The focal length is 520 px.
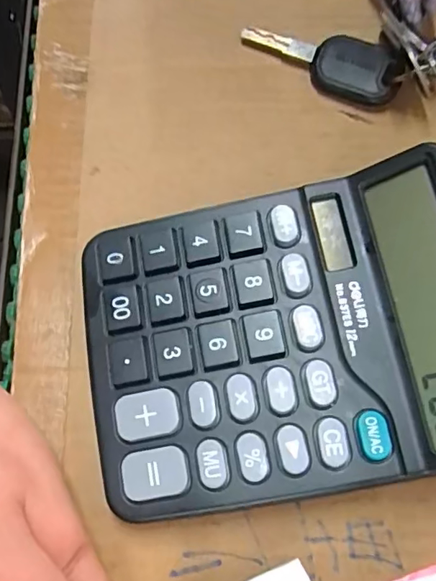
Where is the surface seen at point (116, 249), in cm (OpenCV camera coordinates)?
(-4.1, -1.3, 21.0)

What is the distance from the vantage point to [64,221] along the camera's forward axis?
234 millimetres

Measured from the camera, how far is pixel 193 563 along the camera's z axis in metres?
0.172

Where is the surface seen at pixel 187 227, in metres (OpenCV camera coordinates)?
(-0.013, -0.021, 0.212)

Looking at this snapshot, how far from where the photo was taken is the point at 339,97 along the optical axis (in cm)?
26.8

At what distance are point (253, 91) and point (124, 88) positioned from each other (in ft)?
0.203

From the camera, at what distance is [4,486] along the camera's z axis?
5.71 inches

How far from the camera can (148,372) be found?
0.616ft

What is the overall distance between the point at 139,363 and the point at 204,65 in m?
0.162

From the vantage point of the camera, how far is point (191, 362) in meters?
0.188

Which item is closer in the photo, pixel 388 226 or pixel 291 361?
pixel 291 361

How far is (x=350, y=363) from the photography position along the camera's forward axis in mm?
182

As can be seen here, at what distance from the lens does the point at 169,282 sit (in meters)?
0.200

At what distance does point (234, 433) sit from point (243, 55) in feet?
0.630

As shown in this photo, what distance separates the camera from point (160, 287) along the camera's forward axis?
20.0 centimetres

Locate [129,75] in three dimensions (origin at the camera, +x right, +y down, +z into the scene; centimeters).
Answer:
(-4.3, -9.8, 27.2)

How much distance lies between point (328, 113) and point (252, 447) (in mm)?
169

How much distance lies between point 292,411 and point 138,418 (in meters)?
0.055

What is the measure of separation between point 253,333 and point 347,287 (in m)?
0.039
